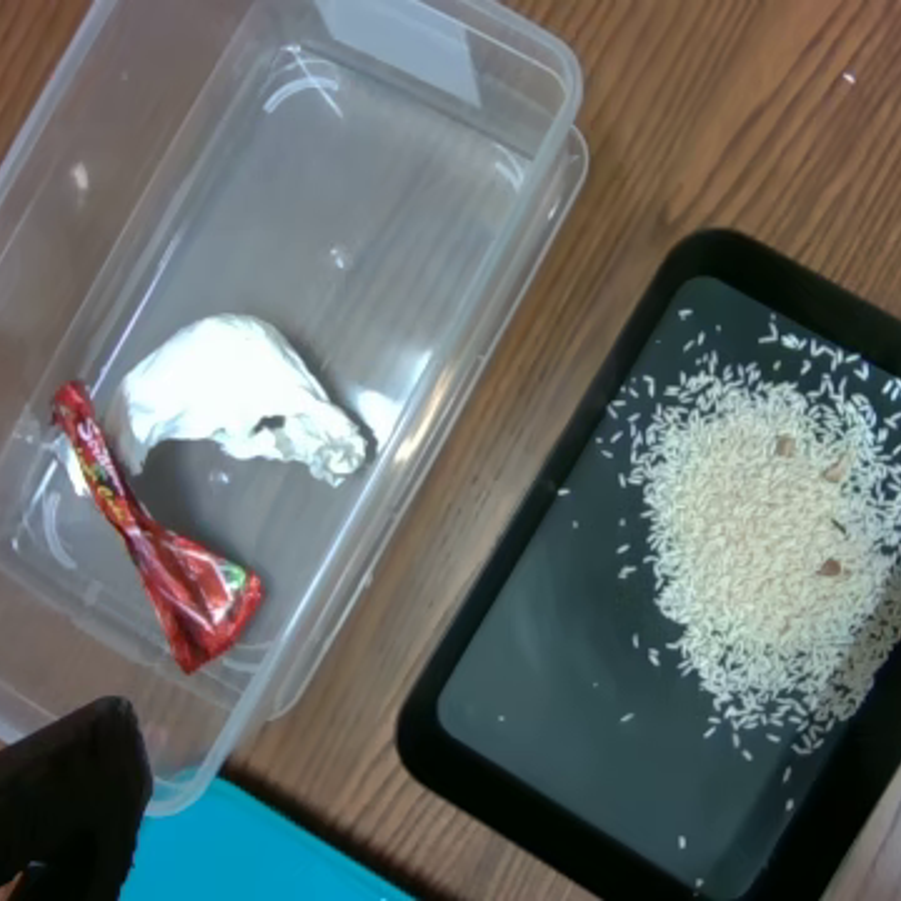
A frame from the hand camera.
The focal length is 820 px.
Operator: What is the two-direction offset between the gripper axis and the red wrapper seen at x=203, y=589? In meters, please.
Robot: Left: 0.151 m; down: 0.143 m.
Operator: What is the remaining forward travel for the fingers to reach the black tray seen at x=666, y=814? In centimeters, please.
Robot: Approximately 19.8 cm.
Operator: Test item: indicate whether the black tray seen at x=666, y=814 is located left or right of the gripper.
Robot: Right.
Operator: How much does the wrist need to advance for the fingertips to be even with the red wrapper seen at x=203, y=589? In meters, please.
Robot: Approximately 0.239 m.
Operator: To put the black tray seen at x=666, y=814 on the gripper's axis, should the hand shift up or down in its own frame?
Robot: Down.
